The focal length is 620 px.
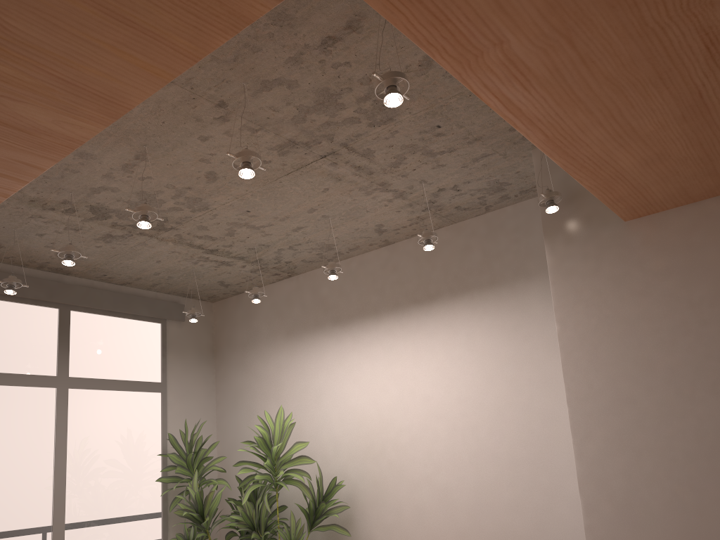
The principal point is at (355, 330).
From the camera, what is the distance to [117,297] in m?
5.78

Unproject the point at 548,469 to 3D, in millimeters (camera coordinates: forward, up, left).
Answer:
(4205, -942, -1309)

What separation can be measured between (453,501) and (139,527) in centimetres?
288

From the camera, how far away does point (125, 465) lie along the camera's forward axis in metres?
5.59

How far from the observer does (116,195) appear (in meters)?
4.00

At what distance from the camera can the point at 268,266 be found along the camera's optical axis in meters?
5.63

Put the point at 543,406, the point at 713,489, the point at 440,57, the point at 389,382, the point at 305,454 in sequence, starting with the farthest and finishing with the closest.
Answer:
the point at 305,454, the point at 389,382, the point at 543,406, the point at 713,489, the point at 440,57

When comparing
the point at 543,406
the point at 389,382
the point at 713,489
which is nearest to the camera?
the point at 713,489

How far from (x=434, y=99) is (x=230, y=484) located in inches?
173

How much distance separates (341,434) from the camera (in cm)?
538

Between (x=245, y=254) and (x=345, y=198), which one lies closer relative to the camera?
(x=345, y=198)

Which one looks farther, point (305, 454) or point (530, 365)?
point (305, 454)

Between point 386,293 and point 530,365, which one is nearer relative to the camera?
point 530,365

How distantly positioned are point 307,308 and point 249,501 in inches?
71.2

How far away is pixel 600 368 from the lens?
3.37 meters

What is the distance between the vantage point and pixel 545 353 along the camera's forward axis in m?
4.32

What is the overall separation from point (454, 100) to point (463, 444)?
2504 mm

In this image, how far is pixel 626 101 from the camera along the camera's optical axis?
2186 mm

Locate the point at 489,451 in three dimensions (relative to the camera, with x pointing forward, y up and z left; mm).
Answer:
(4493, -879, -971)

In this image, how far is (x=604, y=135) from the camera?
2414mm

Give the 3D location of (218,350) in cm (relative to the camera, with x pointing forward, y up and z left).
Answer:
(658, -21, 146)

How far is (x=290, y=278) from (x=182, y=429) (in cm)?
184

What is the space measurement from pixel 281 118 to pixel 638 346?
2.22 m
